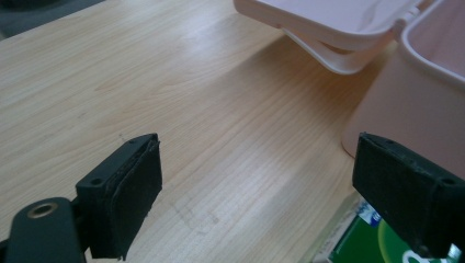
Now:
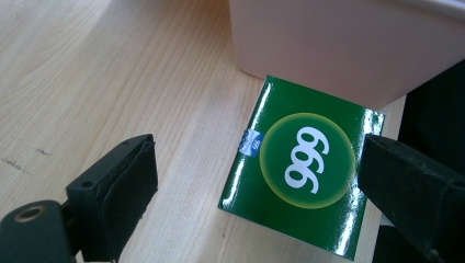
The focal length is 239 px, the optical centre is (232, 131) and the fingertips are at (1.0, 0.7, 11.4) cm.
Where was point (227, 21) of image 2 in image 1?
[341, 105]
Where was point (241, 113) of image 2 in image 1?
[334, 186]
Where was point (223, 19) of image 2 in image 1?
[336, 101]
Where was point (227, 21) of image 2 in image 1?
[341, 105]
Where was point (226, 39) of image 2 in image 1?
[335, 118]
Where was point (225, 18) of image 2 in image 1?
[338, 101]
